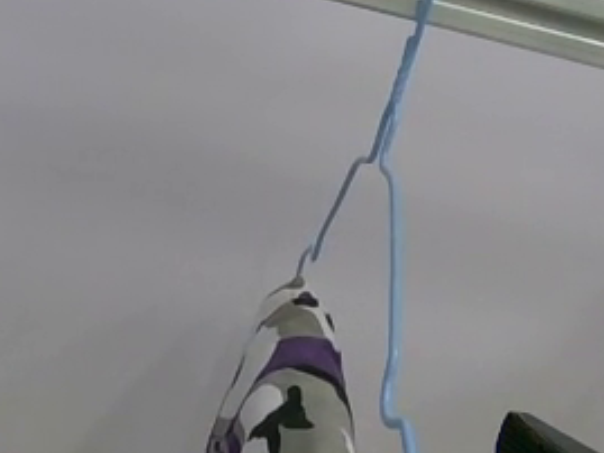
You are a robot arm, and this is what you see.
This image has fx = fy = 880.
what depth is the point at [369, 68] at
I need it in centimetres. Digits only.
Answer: 70.6
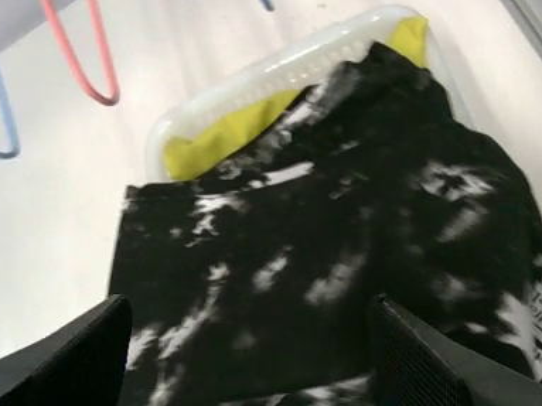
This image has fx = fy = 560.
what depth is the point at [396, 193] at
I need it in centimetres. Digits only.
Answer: 29.6
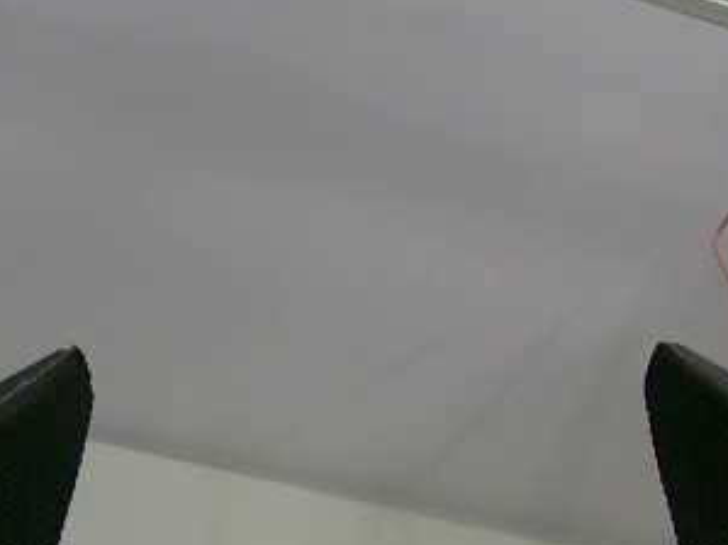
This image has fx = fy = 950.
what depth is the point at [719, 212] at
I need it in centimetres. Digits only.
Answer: 76.6
